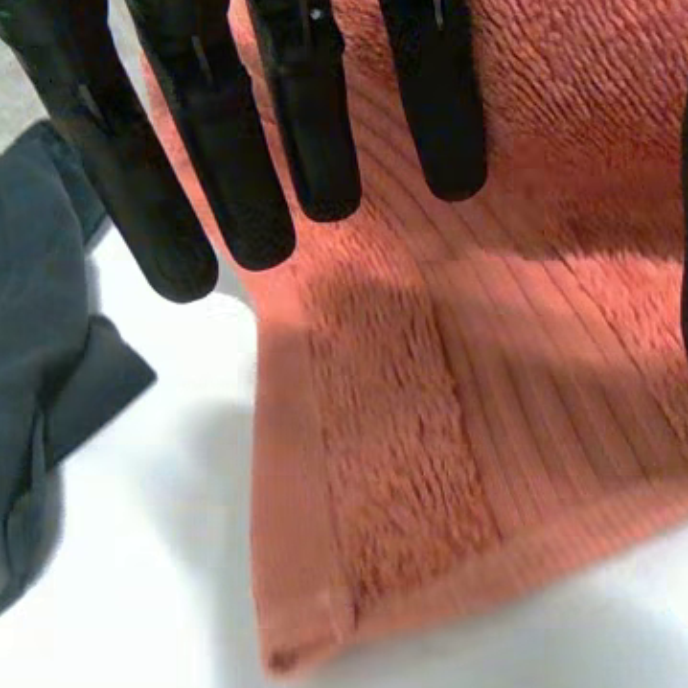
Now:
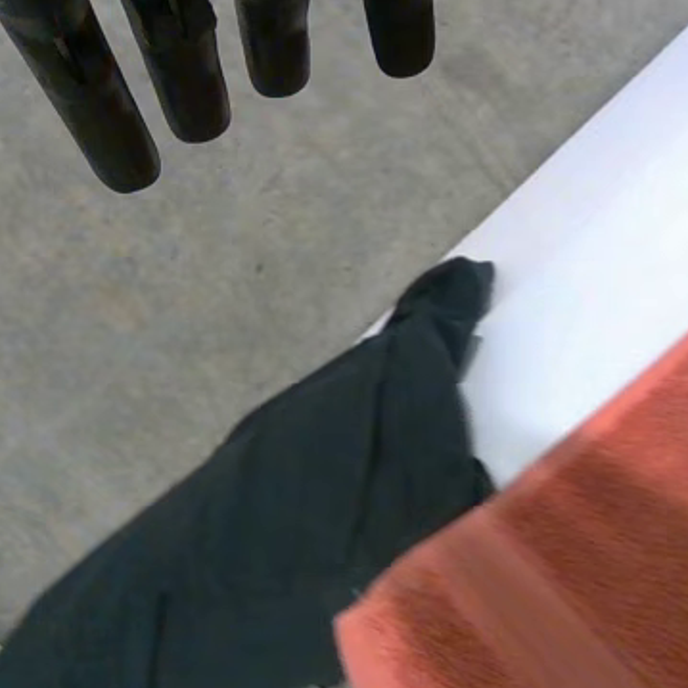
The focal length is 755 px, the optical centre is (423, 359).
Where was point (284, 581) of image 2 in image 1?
out of view
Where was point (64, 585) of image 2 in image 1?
out of view
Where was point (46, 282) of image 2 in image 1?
out of view
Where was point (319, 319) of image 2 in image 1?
out of view
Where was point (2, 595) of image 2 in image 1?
out of view
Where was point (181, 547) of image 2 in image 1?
out of view
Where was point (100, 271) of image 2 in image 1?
out of view
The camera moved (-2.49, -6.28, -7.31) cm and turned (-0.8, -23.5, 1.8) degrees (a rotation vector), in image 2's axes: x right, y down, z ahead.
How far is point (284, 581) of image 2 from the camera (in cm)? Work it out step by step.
Match in image 1: out of view, so can't triangulate
Depth ≈ 29.6 cm
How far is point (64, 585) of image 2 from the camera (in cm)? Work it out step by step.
Match in image 1: out of view, so can't triangulate
Depth ≈ 33.0 cm
